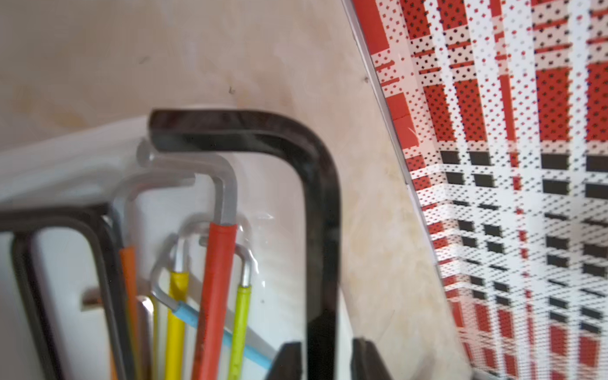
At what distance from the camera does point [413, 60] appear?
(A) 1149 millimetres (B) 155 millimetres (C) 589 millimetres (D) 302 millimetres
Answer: (D)
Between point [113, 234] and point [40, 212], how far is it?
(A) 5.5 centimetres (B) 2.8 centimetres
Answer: (B)
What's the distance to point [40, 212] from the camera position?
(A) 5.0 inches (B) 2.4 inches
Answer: (A)
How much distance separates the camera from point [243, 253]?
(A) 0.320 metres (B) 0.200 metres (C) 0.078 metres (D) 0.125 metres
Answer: (B)
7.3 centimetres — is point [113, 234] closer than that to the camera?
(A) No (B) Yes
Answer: (A)
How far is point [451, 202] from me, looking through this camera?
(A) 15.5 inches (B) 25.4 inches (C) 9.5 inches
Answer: (A)
